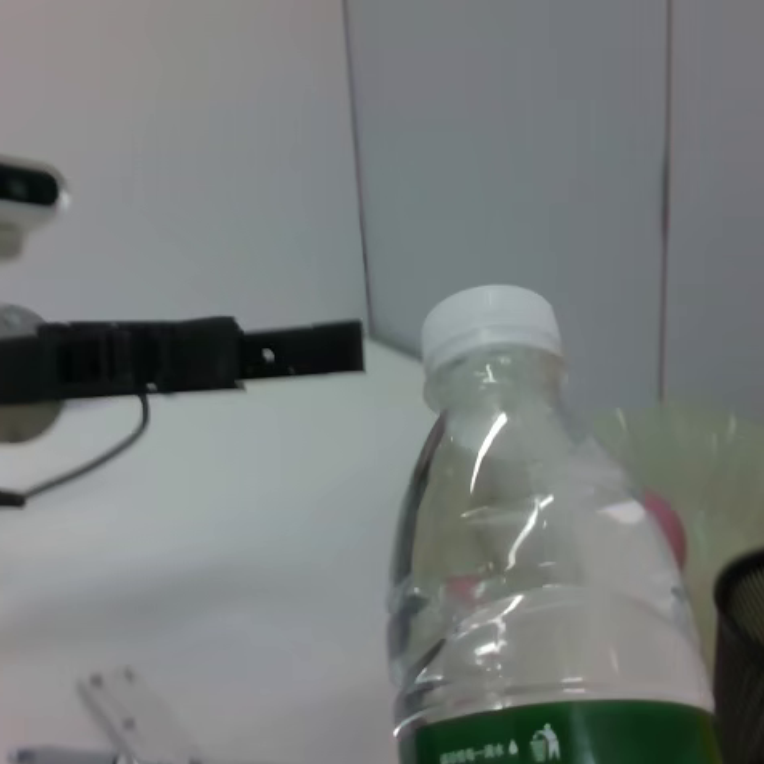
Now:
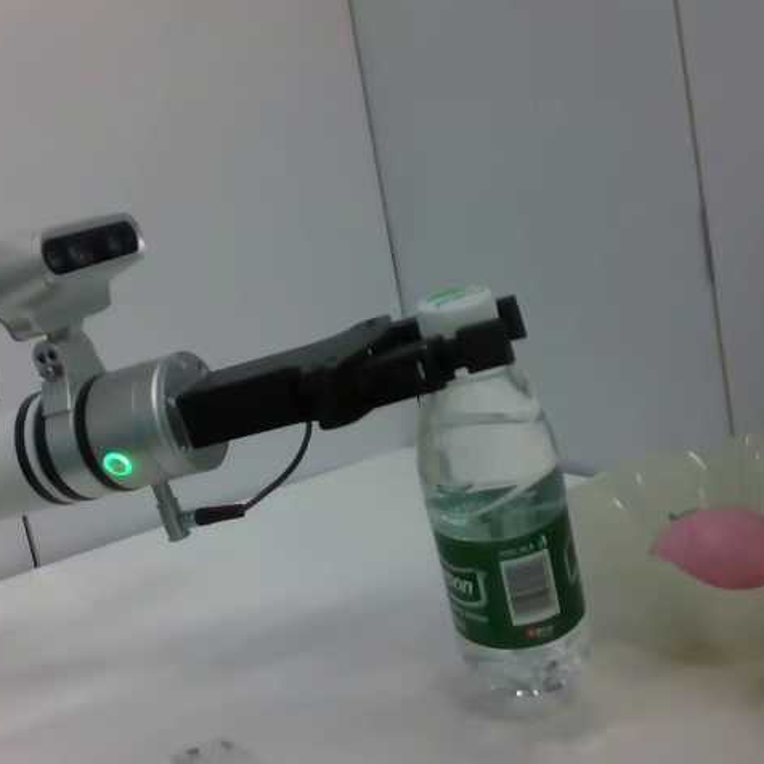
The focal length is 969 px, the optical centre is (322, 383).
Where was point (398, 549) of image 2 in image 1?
[323, 464]
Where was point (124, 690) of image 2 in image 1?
[36, 594]
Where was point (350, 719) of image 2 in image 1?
[247, 656]
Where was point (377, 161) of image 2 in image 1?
[349, 41]
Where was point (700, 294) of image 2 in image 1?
[649, 251]
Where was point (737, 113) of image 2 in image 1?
[714, 74]
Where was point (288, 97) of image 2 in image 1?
out of view
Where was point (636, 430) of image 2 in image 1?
[569, 369]
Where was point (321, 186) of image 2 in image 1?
[287, 64]
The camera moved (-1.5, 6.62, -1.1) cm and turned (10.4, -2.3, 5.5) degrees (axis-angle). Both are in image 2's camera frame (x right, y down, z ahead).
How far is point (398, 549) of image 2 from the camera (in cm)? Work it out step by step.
In image 1: (323, 464)
Lens distortion: small
Without the rotation = (323, 464) rotated by (-10.4, 2.3, -5.5) degrees = (379, 643)
Shift in y = 643 - 549 = 94 px
Pixels from centre = 643 - 383 = 260 px
Depth = (focal length * move down - pixels from centre * move ahead) / shift = (969 * 6.62 - 260 * (-1.1)) / 94 = (6414.78 - (-286)) / 94 = 6700.78 / 94 = 71.3 cm
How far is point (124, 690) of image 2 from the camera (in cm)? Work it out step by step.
In image 1: (36, 594)
Lens distortion: small
Without the rotation = (36, 594) rotated by (-10.4, 2.3, -5.5) degrees = (93, 811)
Shift in y = 811 - 690 = 121 px
Pixels from centre = 811 - 383 = 428 px
Depth = (focal length * move down - pixels from centre * move ahead) / shift = (969 * 6.62 - 428 * (-1.1)) / 121 = (6414.78 - (-470.8)) / 121 = 6885.58 / 121 = 56.9 cm
